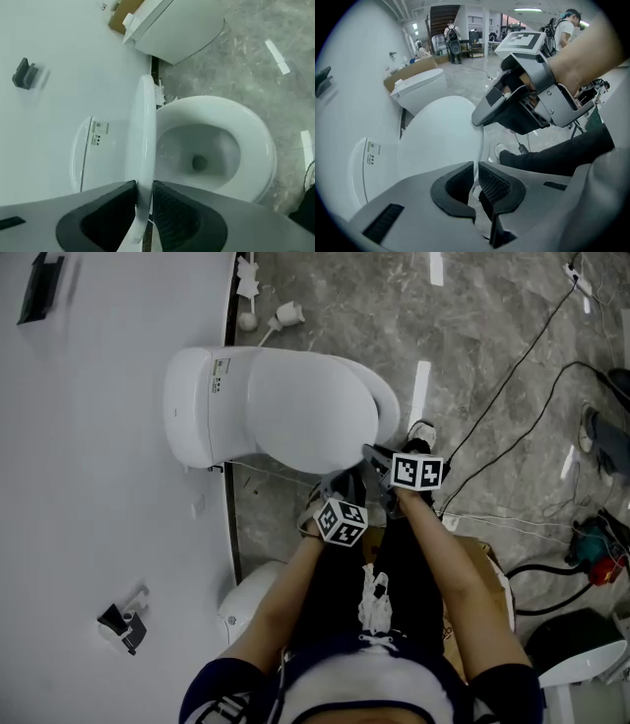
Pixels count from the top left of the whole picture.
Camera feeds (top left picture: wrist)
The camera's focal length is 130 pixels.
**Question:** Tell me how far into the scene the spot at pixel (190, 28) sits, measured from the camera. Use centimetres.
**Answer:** Approx. 70.0 centimetres.

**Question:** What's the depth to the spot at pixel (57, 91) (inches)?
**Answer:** Approx. 26.3 inches.

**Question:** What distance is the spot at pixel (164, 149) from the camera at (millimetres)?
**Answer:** Approx. 494 millimetres.

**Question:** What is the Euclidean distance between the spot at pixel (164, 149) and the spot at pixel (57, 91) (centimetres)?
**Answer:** Approx. 76.5 centimetres.

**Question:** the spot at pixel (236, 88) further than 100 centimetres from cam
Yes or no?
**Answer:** No.

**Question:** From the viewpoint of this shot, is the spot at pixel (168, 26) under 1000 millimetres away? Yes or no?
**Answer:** Yes.

